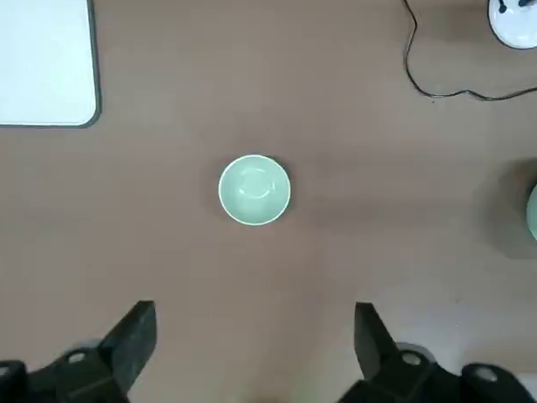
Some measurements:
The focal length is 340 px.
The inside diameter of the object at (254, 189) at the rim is 109 mm.
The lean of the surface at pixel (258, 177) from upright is 80 deg.
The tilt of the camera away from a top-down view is 12 deg.
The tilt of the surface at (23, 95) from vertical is 89 deg.
